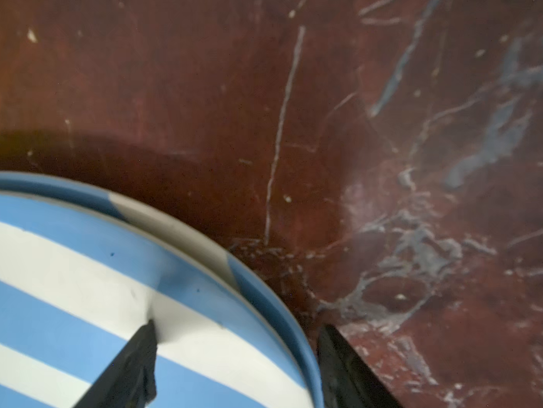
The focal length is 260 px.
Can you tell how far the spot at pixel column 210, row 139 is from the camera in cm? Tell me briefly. It's about 7.5 centimeters away.
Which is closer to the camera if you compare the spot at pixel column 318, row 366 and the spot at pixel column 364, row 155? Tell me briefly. The nearer one is the spot at pixel column 364, row 155.
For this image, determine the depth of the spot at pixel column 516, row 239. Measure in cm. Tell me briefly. 9.2 centimeters, roughly.
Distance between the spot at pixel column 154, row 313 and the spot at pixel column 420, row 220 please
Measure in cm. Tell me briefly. approx 9.2 centimeters
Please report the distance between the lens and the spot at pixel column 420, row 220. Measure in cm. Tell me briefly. Approximately 8.9 centimeters.
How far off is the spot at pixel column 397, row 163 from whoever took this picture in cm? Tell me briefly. Roughly 8.0 centimeters from the viewpoint.
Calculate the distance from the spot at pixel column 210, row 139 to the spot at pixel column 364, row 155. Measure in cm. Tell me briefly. Best guess: 4.5 centimeters.
